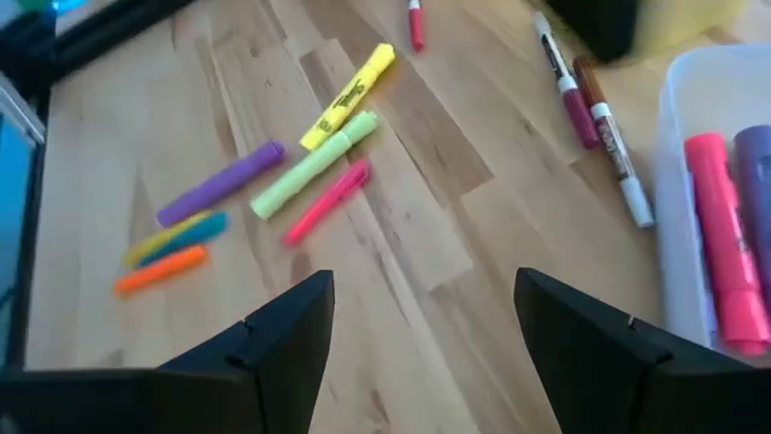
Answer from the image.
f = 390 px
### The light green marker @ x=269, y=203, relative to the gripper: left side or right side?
left

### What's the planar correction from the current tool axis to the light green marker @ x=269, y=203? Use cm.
10.6 centimetres to the left, 4.0 centimetres down

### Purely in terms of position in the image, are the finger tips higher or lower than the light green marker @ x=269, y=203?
lower

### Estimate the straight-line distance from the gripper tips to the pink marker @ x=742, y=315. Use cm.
17.2 centimetres

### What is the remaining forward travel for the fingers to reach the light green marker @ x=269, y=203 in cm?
18.9 centimetres

